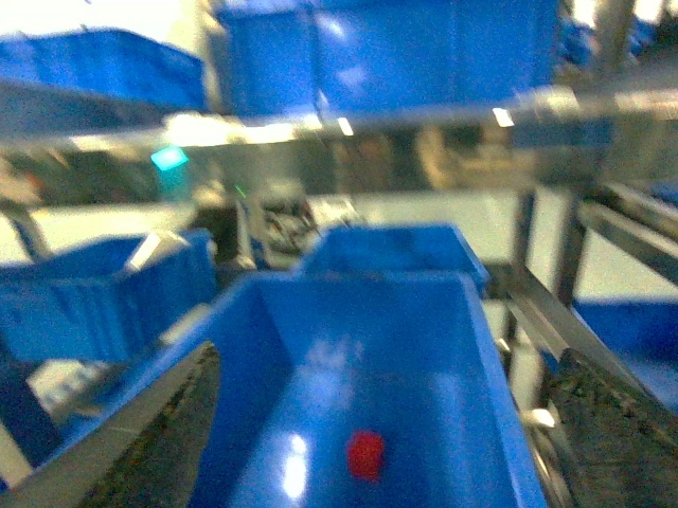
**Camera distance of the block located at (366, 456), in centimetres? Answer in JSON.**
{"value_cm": 48.9}

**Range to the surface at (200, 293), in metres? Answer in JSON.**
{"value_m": 1.064}

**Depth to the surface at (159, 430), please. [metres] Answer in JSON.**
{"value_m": 0.072}

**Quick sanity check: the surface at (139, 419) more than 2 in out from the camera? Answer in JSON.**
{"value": true}

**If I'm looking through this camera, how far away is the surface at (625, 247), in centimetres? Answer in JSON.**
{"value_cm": 74.4}

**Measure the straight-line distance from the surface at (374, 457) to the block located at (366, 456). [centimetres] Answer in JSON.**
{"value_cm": 1.0}

